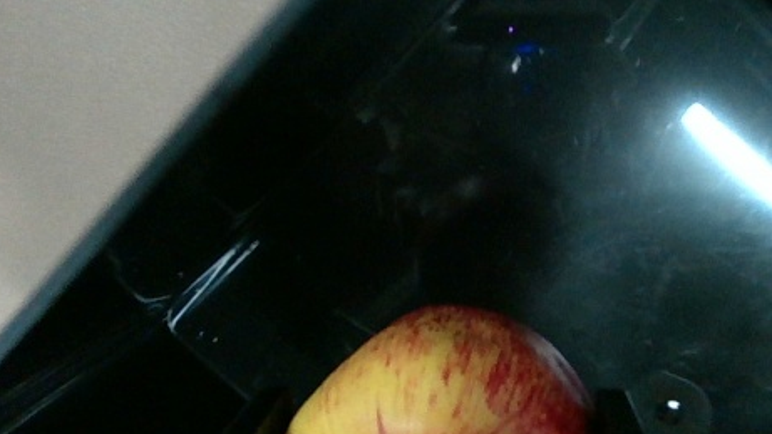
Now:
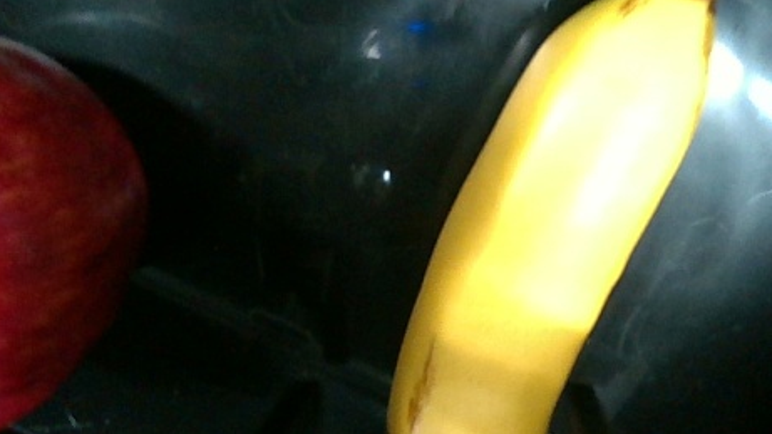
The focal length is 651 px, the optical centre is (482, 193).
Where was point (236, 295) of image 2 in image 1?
out of view
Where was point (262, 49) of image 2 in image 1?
[629, 317]
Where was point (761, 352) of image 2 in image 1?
out of view
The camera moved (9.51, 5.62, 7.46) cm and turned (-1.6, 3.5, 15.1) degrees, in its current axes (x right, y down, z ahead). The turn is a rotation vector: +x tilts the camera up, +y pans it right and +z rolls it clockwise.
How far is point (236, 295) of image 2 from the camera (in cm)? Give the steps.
In image 1: out of view, so can't triangulate
Depth ≈ 16.5 cm
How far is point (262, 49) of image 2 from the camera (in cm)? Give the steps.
In image 1: (629, 317)
Lens distortion: small
With the camera's turn undone = (629, 317) rotated by (1.6, -3.5, -15.1) degrees = (612, 260)
Parallax in x = 612 − 262 = 350 px
Pixels from centre = 612 − 482 = 130 px
Depth = (focal length × move right − pixels from centre × move ahead) ÷ parallax = (651 × 9.51 − 130 × 7.46) ÷ 350 = (6191.01 − 969.8) ÷ 350 = 5221.21 ÷ 350 = 14.9 cm
